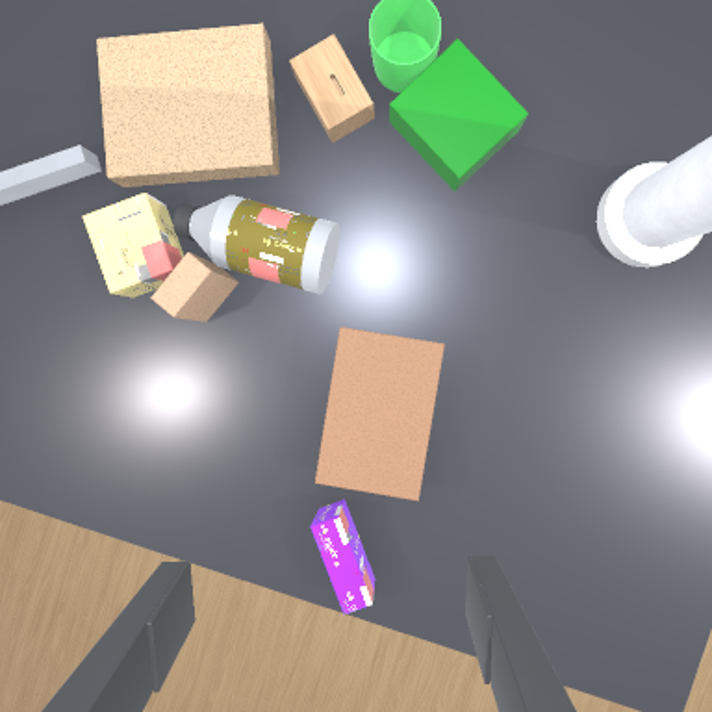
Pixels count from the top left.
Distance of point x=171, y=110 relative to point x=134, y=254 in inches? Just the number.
5.3
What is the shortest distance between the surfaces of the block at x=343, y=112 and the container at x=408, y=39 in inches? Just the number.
0.7
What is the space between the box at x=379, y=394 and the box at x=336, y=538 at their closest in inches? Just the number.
1.0
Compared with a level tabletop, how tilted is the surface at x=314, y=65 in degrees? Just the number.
0
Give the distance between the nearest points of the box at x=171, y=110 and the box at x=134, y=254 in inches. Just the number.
0.8
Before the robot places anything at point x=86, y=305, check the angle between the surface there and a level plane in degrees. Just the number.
0
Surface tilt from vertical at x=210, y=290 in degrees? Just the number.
0
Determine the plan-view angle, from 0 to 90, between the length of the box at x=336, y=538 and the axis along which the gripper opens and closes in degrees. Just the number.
70
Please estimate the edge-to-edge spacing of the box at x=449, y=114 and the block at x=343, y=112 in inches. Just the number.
0.6
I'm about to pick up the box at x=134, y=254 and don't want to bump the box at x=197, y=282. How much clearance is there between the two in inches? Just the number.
0.6
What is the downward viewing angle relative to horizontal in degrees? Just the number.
85
